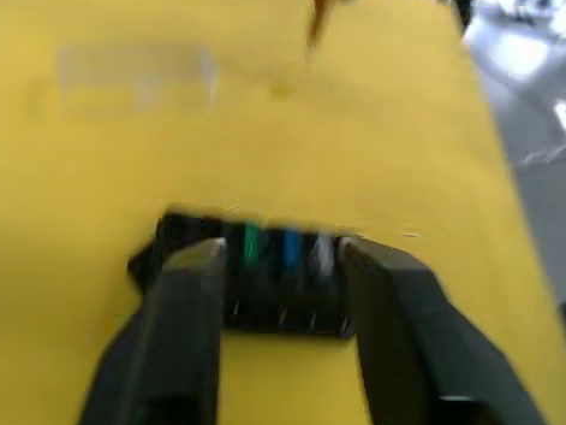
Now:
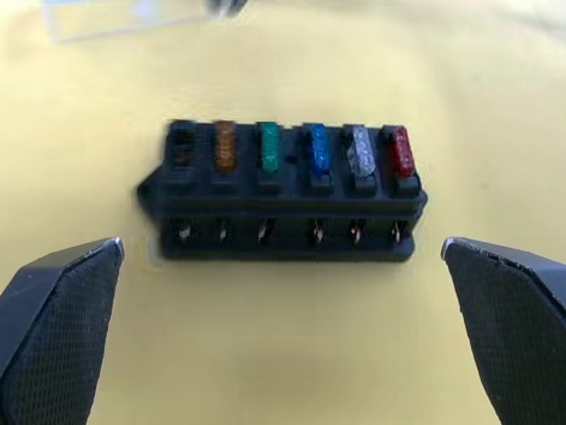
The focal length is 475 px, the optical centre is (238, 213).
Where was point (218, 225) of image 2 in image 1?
hidden
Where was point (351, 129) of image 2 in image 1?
[315, 237]
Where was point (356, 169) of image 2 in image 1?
[316, 270]
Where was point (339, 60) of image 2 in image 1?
[308, 161]
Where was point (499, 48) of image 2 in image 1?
[438, 166]
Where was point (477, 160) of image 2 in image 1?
hidden
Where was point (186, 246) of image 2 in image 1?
hidden
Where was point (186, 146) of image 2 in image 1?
[180, 232]
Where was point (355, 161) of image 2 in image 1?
[315, 264]
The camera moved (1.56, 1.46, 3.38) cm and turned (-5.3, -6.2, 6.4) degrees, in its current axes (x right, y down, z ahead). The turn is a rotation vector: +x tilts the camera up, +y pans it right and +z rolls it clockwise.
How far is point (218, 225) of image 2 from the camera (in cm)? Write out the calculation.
Same point in image 1: hidden, so can't triangulate
Depth ≈ 16.5 cm
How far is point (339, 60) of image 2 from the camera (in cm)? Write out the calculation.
Same point in image 1: (308, 161)
Lens distortion: small
Without the rotation = (308, 161) rotated by (5.3, 6.2, -6.4) degrees = (354, 104)
Shift in y = 104 - 60 = 44 px
Pixels from centre = 104 - 213 = -109 px
Depth = (focal length * move down - pixels from centre * move ahead) / shift = (475 * 1.46 - (-109) * 3.38) / 44 = (693.5 - (-368.42)) / 44 = 1061.92 / 44 = 24.1 cm
